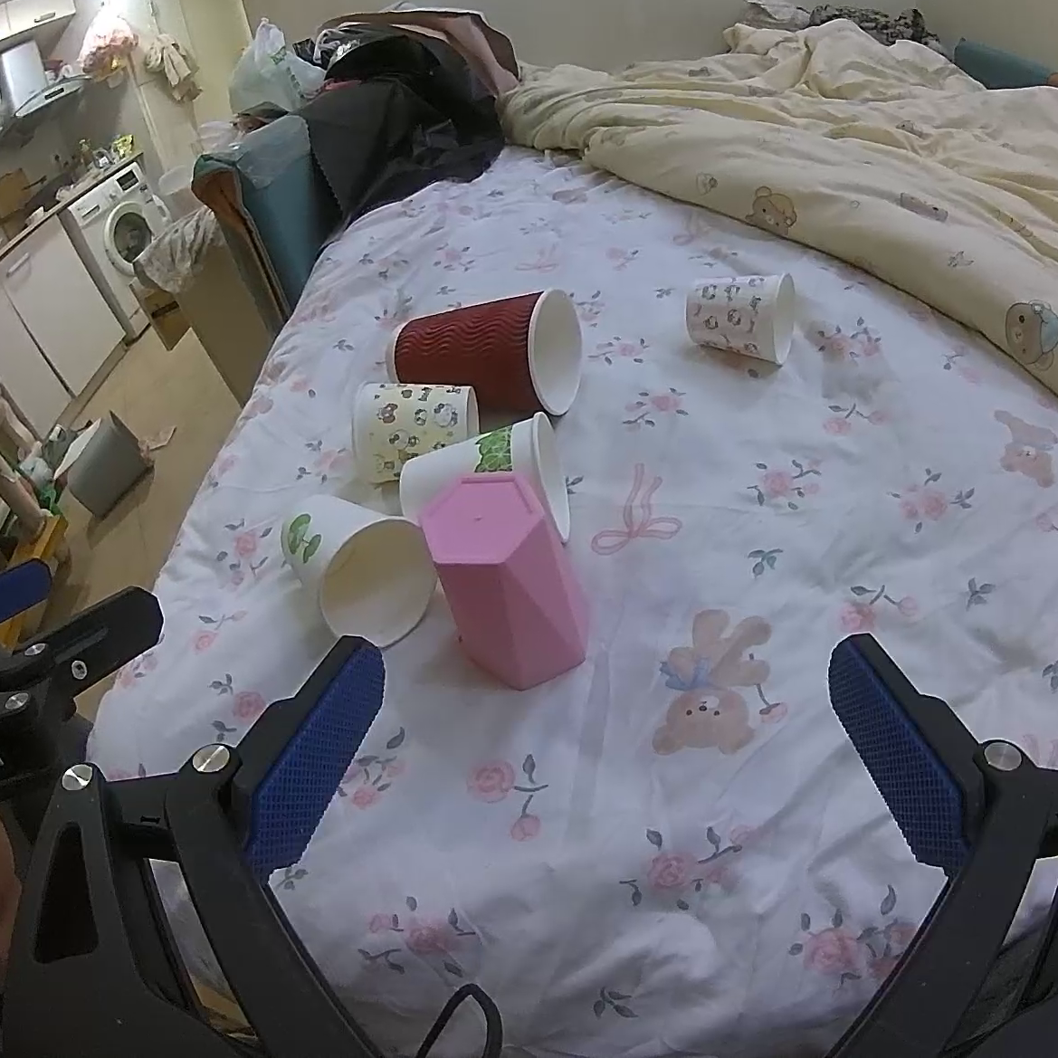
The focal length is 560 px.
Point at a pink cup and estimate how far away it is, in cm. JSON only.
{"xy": [515, 594], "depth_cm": 21.2}
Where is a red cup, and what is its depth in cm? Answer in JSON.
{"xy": [519, 348], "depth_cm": 33.5}
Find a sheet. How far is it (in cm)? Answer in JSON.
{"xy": [640, 892], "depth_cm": 17.3}
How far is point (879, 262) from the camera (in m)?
0.428
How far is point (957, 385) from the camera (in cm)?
34.6
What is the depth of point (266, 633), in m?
0.278
